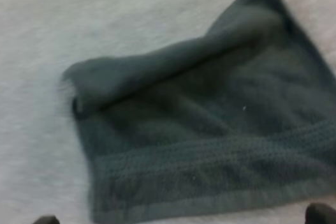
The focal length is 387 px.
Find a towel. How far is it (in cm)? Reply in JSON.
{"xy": [213, 143], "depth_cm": 35.8}
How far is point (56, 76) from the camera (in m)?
0.362
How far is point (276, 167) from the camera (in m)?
0.356
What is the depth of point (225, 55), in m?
0.403
